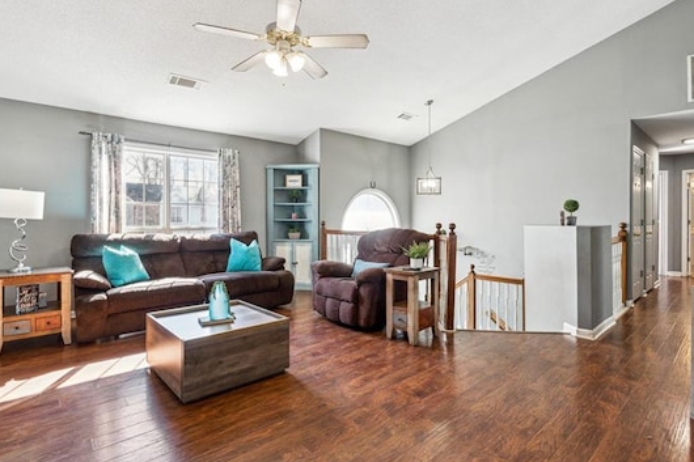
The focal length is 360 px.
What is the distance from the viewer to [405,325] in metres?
3.50

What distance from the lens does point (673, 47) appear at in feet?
14.9

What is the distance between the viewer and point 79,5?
277cm

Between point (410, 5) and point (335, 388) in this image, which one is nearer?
point (335, 388)

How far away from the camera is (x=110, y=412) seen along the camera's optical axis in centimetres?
210

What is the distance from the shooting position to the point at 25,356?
2957 mm

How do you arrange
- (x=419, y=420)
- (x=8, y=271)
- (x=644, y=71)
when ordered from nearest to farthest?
(x=419, y=420) < (x=8, y=271) < (x=644, y=71)

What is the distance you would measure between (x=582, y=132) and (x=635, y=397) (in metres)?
4.12

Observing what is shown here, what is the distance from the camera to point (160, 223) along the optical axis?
198 inches

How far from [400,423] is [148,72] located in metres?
4.14

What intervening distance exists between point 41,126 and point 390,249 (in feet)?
14.4

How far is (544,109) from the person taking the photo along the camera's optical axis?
18.8ft

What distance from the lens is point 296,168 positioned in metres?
6.07

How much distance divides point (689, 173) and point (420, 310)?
7.32 meters

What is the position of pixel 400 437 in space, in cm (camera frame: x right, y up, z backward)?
(28, -111, -192)

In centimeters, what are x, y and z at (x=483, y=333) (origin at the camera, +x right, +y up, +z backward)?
(142, -107, -377)

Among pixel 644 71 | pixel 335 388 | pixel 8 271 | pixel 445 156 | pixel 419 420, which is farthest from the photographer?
pixel 445 156

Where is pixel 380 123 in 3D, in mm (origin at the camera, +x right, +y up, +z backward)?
(576, 1890, -6352)

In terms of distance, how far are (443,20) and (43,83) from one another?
14.1ft

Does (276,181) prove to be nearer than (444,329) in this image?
No

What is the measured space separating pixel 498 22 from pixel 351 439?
14.3 feet

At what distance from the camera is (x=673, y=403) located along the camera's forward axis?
2375 mm

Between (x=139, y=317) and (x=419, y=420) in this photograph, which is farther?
(x=139, y=317)
